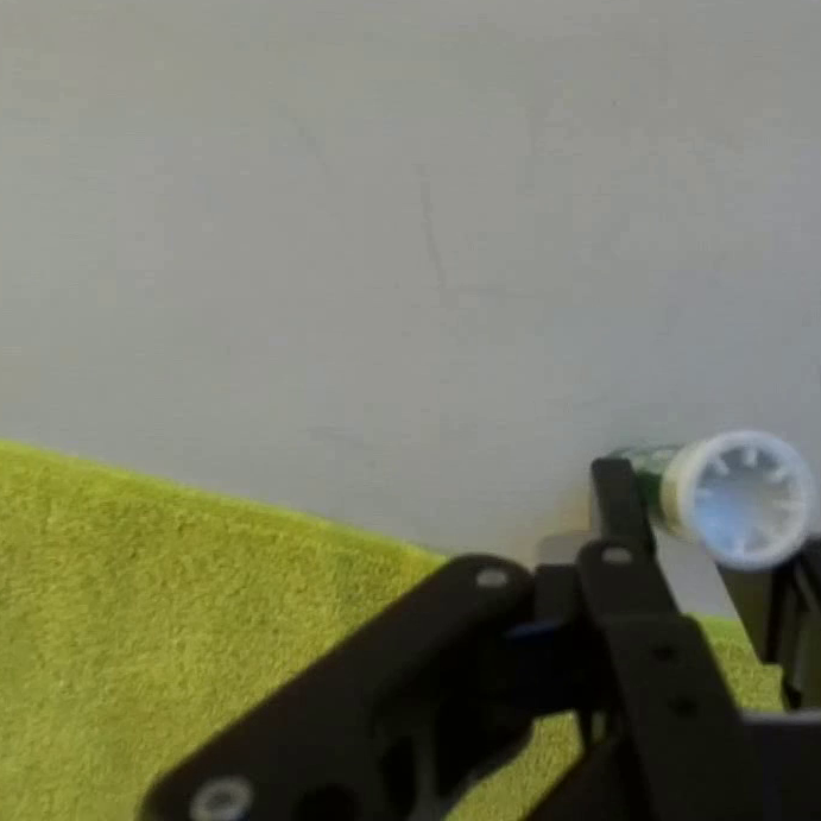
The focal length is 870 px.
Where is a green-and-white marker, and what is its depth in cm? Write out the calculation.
Pixel: (730, 486)
Endpoints: (709, 437), (731, 567)
Size in the image = sqrt((731 - 709)**2 + (567 - 437)**2) = 132 px
Physical size ~ 2.3 cm
Distance from the camera = focal length * physical size / size in the image = 870 * 2.3 / 132 = 15.2 cm
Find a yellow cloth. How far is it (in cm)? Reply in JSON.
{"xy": [43, 608], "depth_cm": 25.5}
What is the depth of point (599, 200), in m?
0.213
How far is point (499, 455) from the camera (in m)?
0.240
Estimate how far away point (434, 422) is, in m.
0.236
